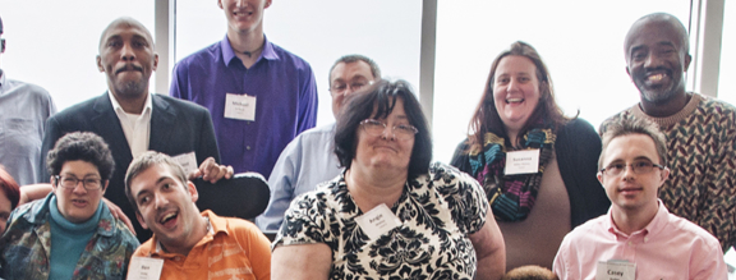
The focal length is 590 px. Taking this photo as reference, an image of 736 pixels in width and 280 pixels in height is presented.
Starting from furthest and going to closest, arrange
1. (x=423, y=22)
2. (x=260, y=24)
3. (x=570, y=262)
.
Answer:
(x=423, y=22) → (x=260, y=24) → (x=570, y=262)

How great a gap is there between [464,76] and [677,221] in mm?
2103

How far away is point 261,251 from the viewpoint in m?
2.10

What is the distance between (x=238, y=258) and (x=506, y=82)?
1.34 m

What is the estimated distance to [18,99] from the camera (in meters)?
2.93

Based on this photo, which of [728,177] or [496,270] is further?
[728,177]

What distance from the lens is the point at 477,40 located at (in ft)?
13.5

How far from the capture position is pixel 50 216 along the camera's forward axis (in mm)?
2014

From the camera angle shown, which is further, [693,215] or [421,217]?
[693,215]

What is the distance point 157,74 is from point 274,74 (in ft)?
3.52

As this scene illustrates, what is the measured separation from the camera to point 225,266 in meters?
2.03

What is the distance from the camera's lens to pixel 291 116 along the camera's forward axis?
3390 mm

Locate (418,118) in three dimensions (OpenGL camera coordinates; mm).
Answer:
(156, 68, -1891)

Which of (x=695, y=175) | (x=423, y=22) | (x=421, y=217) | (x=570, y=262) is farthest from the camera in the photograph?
(x=423, y=22)

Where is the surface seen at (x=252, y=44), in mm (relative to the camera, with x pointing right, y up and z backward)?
(-652, 537, -3273)

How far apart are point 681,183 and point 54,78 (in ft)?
12.0

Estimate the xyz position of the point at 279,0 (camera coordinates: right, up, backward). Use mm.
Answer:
(-601, 933, -3943)

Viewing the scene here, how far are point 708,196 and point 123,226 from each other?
2.44 metres

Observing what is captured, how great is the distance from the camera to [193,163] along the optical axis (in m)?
2.49

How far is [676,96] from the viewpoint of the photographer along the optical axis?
9.10 ft

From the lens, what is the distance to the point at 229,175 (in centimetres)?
237

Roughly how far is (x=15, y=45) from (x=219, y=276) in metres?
2.73

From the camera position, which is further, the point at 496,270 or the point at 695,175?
the point at 695,175
